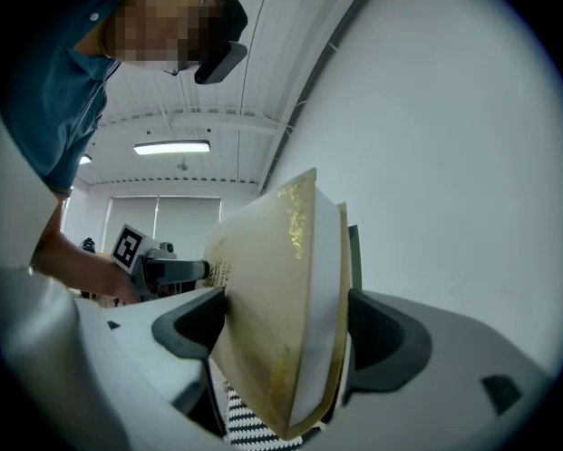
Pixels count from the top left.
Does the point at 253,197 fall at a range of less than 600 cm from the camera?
Yes

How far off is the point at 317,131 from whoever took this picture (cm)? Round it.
103 cm

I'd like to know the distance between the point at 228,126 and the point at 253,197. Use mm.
2025 mm

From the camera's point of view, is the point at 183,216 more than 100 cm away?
Yes

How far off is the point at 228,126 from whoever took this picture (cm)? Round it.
149 cm

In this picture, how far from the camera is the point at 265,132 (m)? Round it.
1.64 m

